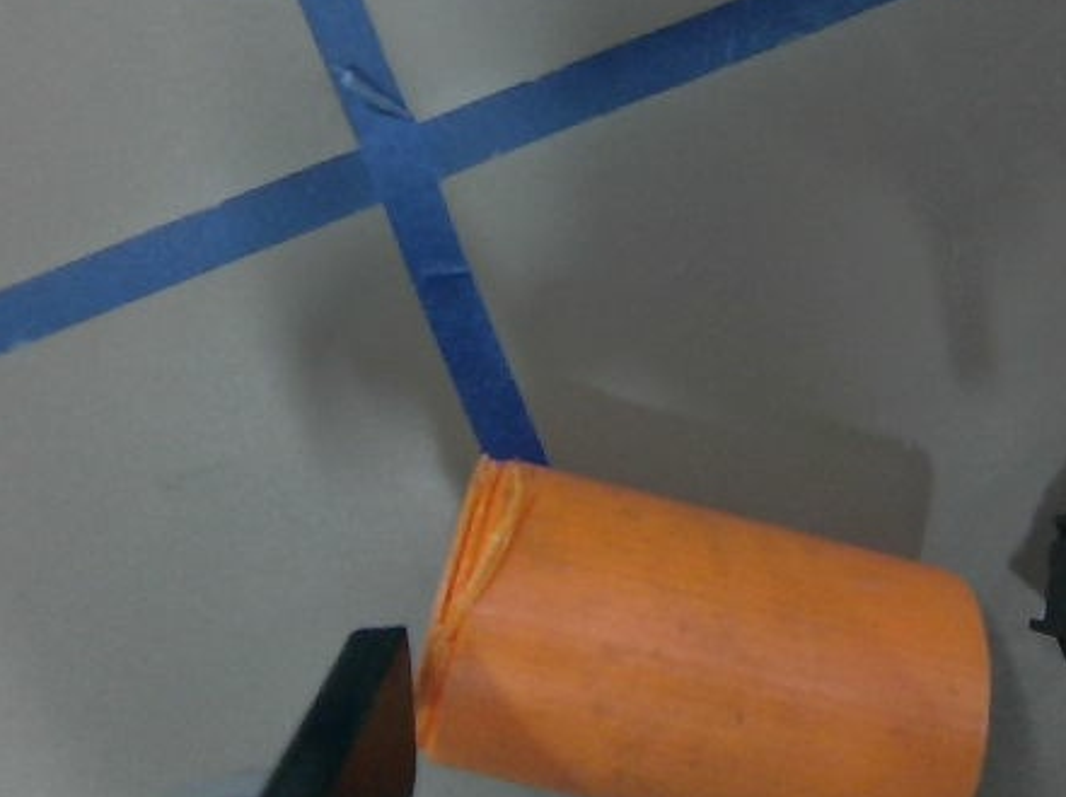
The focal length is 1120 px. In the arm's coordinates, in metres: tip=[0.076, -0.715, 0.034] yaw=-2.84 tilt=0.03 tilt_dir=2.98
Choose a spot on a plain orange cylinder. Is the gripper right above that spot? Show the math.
Plain orange cylinder: pixel (711, 662)
Spot straight below the gripper: (742, 643)
Error right in the picture ≈ -0.005 m
Error up in the picture ≈ -0.003 m
Picture right, in the arm's axes = (cos(yaw), sin(yaw)) = (cos(-2.84), sin(-2.84)) = (-0.955, -0.297)
Picture up, in the arm's axes = (-sin(yaw), cos(yaw)) = (0.297, -0.955)
Move = error right × picture right + error up × picture up = -0.005 × (-0.955, -0.297) + (-0.003) × (0.297, -0.955) = (0.004, 0.004) m
Goal = tip + move = (0.076, -0.715) + (0.004, 0.004) = (0.080, -0.711) m
Length of the move = √(0.004² + 0.004²) = 0.006 m
Lined up (within 0.02 m)? 0.006 < 0.02, so yes
